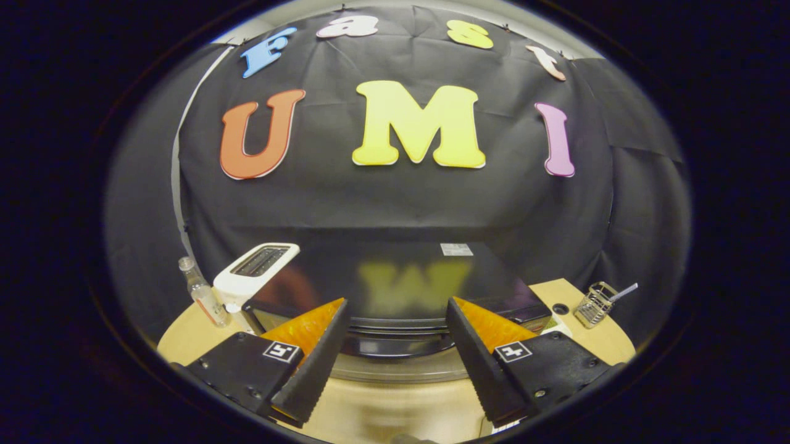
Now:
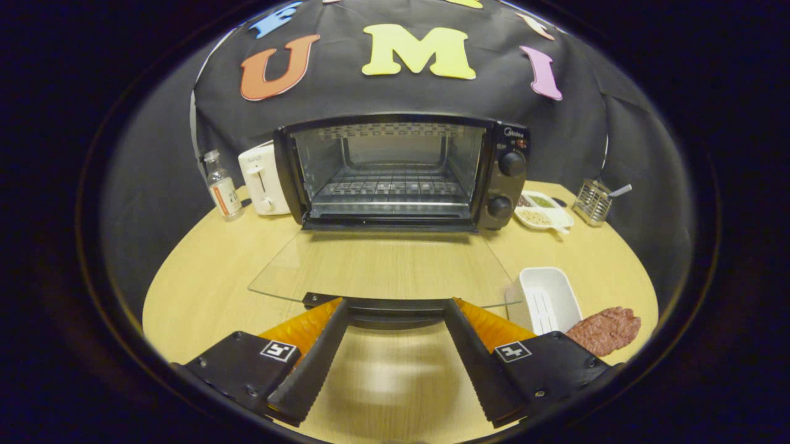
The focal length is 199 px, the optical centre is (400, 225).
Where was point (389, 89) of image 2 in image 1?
[384, 188]
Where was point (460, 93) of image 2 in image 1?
[467, 192]
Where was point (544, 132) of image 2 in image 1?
[551, 221]
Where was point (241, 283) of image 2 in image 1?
out of view
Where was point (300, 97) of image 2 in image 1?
[283, 185]
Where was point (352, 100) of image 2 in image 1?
[340, 201]
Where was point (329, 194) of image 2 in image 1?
hidden
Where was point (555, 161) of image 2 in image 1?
[561, 251]
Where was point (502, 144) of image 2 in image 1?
moved
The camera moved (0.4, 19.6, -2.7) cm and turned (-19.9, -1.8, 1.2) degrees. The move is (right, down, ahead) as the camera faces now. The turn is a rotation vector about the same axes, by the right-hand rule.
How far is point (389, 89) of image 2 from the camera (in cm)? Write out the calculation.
In image 1: (384, 188)
Lens distortion: too large to triangulate
Estimated depth: about 44.7 cm
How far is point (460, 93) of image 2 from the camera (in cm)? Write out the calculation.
In image 1: (467, 192)
Lens distortion: too large to triangulate
Estimated depth: about 45.2 cm
